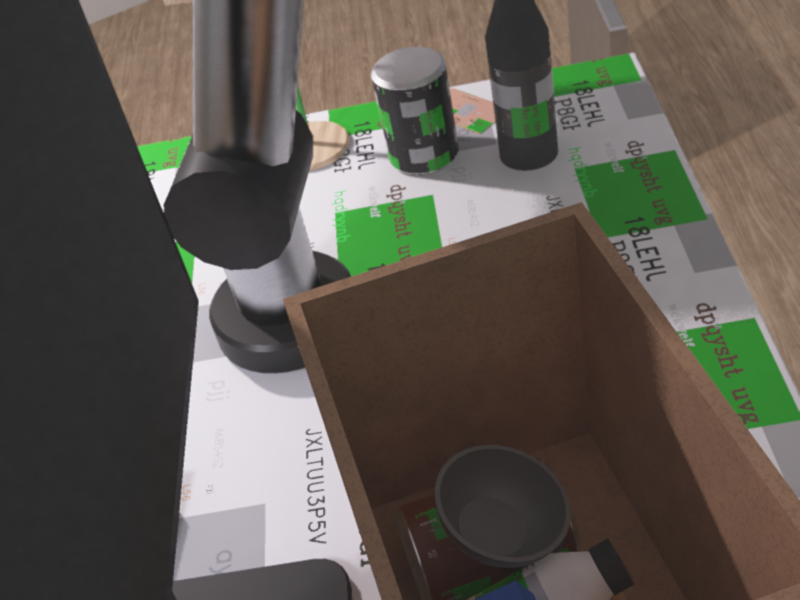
| depth to the bowl located at x=501, y=506 | 0.68 m. |
| dist the can located at x=416, y=110 to the bowl located at x=501, y=506 | 0.49 m. |
| the can located at x=416, y=110 camera depth | 1.06 m. |
